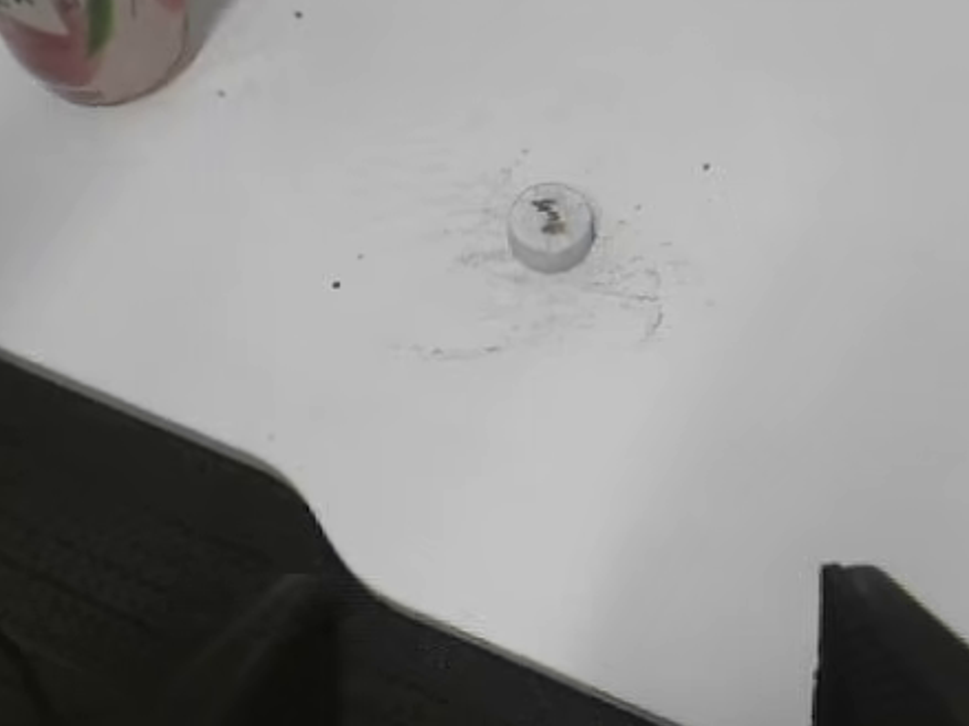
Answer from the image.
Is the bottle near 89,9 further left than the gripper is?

Yes

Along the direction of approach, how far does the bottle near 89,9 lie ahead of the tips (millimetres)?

287

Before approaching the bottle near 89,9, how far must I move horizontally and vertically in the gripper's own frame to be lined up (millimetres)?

157 left and 50 up

